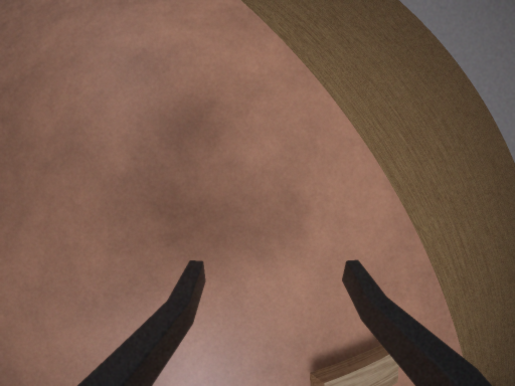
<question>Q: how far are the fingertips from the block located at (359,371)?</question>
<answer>Around 12.7 cm.</answer>
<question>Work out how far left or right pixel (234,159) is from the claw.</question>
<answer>Left: 2.6 cm.</answer>
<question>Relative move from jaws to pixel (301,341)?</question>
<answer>Right: 2.5 cm / down: 8.8 cm / forward: 2.7 cm.</answer>
